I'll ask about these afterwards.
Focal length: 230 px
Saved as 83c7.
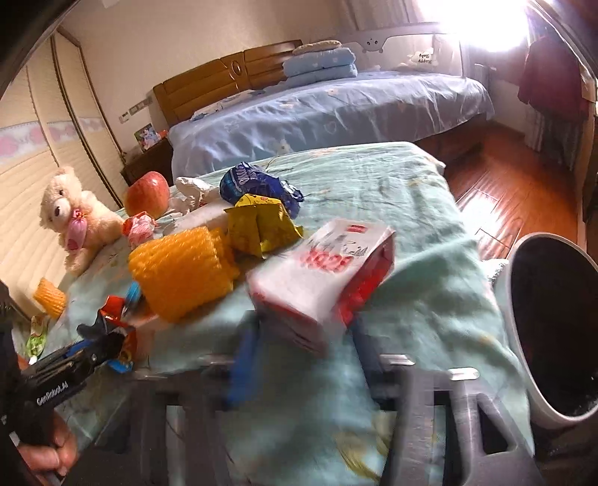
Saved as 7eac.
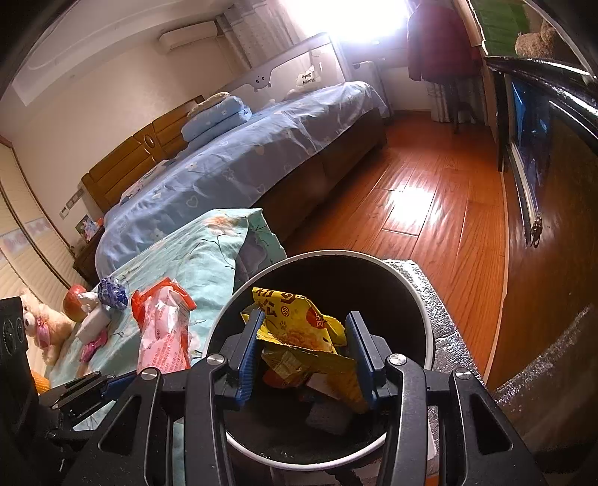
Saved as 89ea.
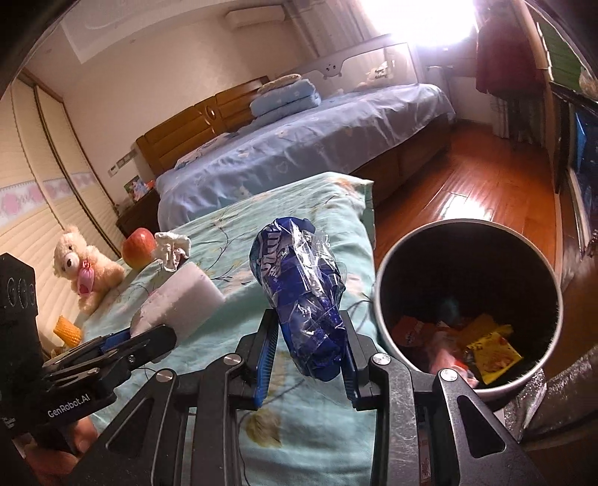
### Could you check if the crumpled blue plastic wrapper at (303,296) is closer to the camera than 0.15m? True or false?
True.

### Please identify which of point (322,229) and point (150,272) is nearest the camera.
Point (322,229), I think.

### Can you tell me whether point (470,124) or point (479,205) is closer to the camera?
Going with point (479,205).

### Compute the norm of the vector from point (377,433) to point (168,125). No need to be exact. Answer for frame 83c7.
Straight line: 2.62m.

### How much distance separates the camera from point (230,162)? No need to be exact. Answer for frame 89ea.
0.63m, roughly.

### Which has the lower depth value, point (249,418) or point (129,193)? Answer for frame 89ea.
Point (249,418) is closer to the camera.

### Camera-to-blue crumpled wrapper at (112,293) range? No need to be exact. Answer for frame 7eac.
Close to 0.27m.

